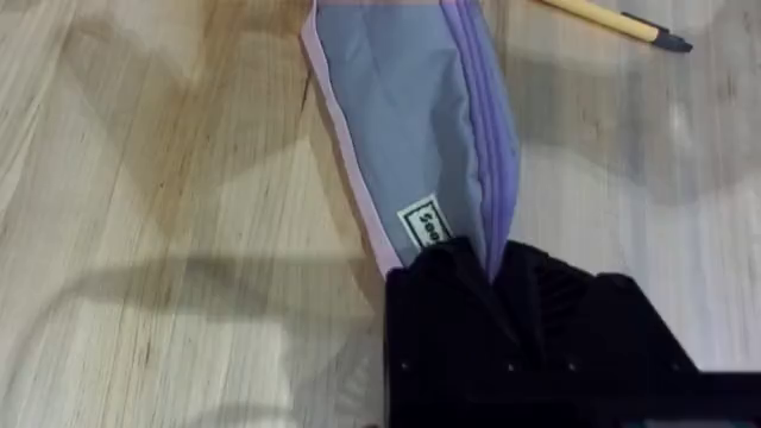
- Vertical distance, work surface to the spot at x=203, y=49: 0.0 cm
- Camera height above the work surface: 25.5 cm
